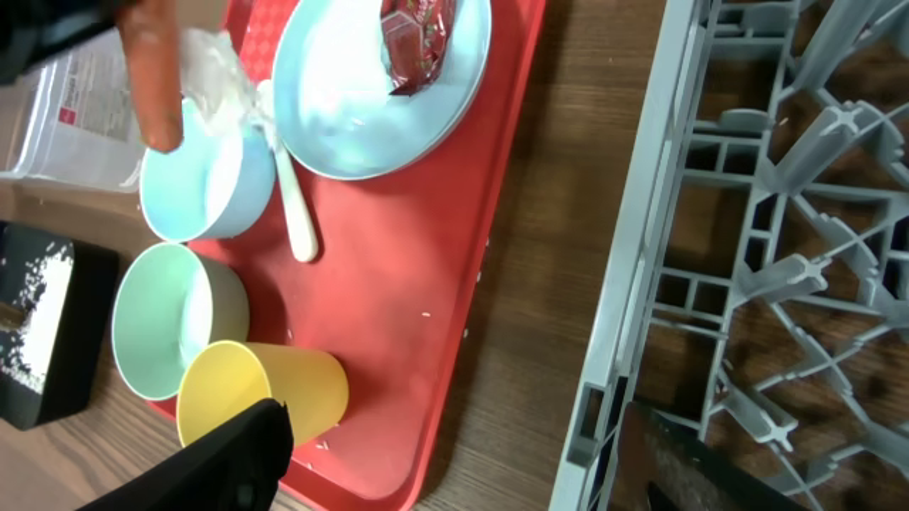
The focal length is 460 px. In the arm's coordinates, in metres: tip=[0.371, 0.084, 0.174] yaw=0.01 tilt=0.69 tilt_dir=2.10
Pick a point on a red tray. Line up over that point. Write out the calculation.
Red tray: at (371, 305)
Spot straight below the gripper: (575, 362)
Offset right in the picture: about -0.138 m
Offset up in the picture: about 0.034 m
Picture right, in the arm's axes = (cos(yaw), sin(yaw)) = (cos(0.01), sin(0.01)) = (1.000, 0.010)
Picture up, in the arm's axes = (-sin(yaw), cos(yaw)) = (-0.010, 1.000)
Move = offset right * picture right + offset up * picture up = -0.138 * (1.000, 0.010) + 0.034 * (-0.010, 1.000) = (-0.138, 0.033) m
Goal = tip + move = (0.371, 0.084) + (-0.138, 0.033) = (0.233, 0.117) m
Length of the move = sqrt((-0.138)^2 + 0.033^2) = 0.142 m
Lined up to begin with (within 0.02 m)? 0.142 >= 0.02, so no
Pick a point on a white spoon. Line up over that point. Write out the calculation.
White spoon: at (301, 233)
Spot straight below the gripper: (575, 362)
Offset right in the picture: about -0.195 m
Offset up in the picture: about 0.089 m
Picture right, in the arm's axes = (cos(yaw), sin(yaw)) = (cos(0.01), sin(0.01)) = (1.000, 0.010)
Picture up, in the arm's axes = (-sin(yaw), cos(yaw)) = (-0.010, 1.000)
Move = offset right * picture right + offset up * picture up = -0.195 * (1.000, 0.010) + 0.089 * (-0.010, 1.000) = (-0.196, 0.087) m
Goal = tip + move = (0.371, 0.084) + (-0.196, 0.087) = (0.175, 0.171) m
Length of the move = sqrt((-0.196)^2 + 0.087^2) = 0.214 m
Lined up to begin with (within 0.02 m)? 0.214 >= 0.02, so no
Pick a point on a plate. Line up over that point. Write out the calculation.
Plate: at (358, 132)
Spot straight below the gripper: (575, 362)
Offset right in the picture: about -0.152 m
Offset up in the picture: about 0.165 m
Picture right, in the arm's axes = (cos(yaw), sin(yaw)) = (cos(0.01), sin(0.01)) = (1.000, 0.010)
Picture up, in the arm's axes = (-sin(yaw), cos(yaw)) = (-0.010, 1.000)
Move = offset right * picture right + offset up * picture up = -0.152 * (1.000, 0.010) + 0.165 * (-0.010, 1.000) = (-0.154, 0.163) m
Goal = tip + move = (0.371, 0.084) + (-0.154, 0.163) = (0.217, 0.247) m
Length of the move = sqrt((-0.154)^2 + 0.163^2) = 0.224 m
Lined up to begin with (within 0.02 m)? 0.224 >= 0.02, so no
